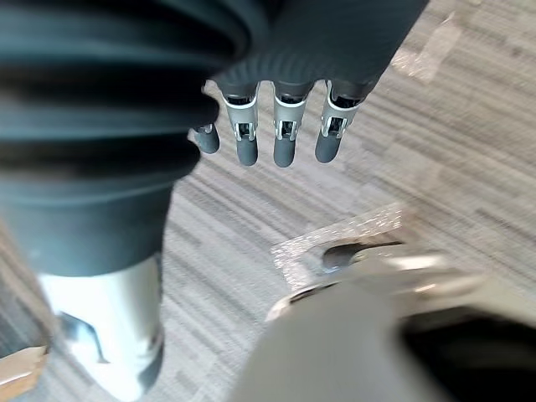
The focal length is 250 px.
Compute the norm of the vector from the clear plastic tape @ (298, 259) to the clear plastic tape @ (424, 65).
51 centimeters
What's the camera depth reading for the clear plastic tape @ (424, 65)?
55 centimeters
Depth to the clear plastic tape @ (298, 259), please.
59 centimeters
